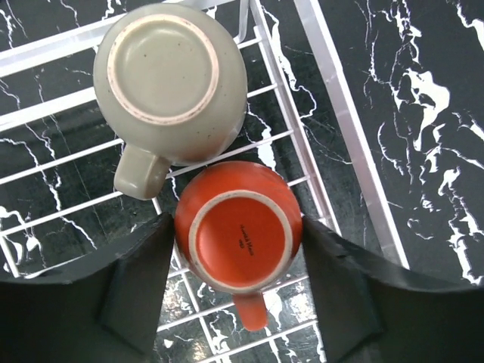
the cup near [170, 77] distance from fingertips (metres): 0.076
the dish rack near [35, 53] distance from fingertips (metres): 0.135
